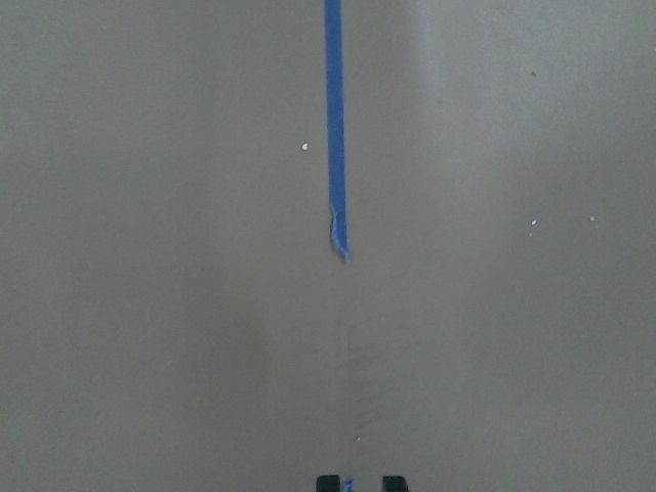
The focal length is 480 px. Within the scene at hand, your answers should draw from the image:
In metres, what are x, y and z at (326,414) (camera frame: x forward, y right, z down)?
(0.279, -0.001, 0.098)

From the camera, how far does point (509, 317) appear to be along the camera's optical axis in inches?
11.22

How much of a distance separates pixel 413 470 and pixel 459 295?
10.6 centimetres

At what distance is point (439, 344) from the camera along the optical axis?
0.283 meters

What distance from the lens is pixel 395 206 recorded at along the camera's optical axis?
286 mm

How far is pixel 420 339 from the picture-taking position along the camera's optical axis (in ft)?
0.928

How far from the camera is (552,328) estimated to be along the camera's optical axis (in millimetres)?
285

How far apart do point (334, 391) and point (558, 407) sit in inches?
5.27

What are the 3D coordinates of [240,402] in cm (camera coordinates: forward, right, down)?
(27.8, -5.1, 9.0)

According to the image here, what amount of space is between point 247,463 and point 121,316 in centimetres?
11.3

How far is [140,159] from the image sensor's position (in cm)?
28.2

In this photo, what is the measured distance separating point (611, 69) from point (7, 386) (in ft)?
1.343

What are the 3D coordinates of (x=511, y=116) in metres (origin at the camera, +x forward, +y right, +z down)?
(0.290, 0.112, -0.080)

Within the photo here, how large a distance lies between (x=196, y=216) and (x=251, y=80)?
0.088 meters

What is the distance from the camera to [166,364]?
0.278m

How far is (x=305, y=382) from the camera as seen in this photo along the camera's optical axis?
27.9cm

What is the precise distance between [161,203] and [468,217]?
184mm

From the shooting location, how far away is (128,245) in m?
0.280
